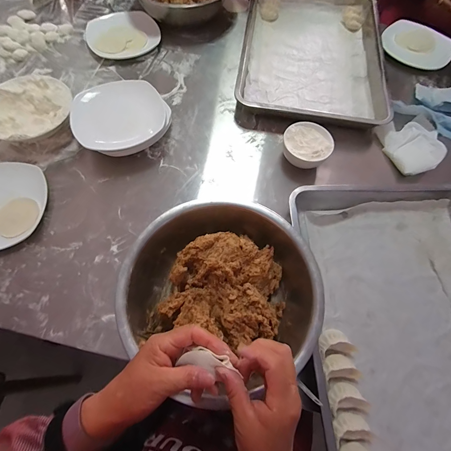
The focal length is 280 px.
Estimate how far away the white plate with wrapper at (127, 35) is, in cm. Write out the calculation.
Edge pixels: (85, 41), (159, 28)
Physical span ≈ 19.0 cm
Apparent span = √((159 − 85)² + (41 − 28)²) = 75 px
Distance from the camera = focal length × physical span ÷ apparent span = 280 × 19.0 ÷ 75 = 70.9 cm
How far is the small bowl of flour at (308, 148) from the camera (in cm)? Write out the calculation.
Edge pixels: (282, 145), (334, 145)
Physical span ≈ 10.4 cm
Apparent span = 334 − 282 = 52 px
Distance from the camera = focal length × physical span ÷ apparent span = 280 × 10.4 ÷ 52 = 56.0 cm
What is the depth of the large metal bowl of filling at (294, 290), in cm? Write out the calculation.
Edge pixels: (219, 201), (219, 410)
Physical span ≈ 32.1 cm
Apparent span = 410 − 201 = 209 px
Distance from the camera = focal length × physical span ÷ apparent span = 280 × 32.1 ÷ 209 = 43.0 cm
